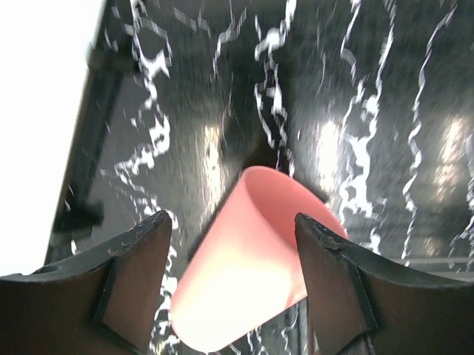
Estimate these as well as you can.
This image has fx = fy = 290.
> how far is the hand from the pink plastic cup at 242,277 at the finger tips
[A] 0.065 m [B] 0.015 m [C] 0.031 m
C
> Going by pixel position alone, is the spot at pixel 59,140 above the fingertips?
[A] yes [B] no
A
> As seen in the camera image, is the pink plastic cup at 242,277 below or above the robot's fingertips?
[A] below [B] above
A
